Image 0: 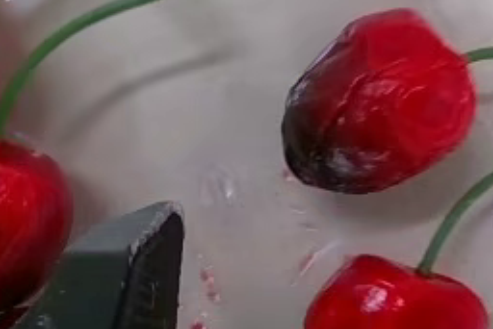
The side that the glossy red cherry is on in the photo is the right.
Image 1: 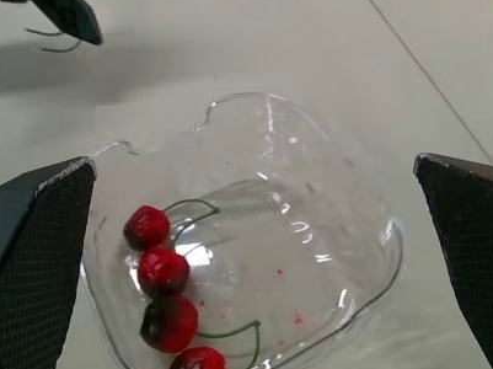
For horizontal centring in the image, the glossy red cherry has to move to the right.
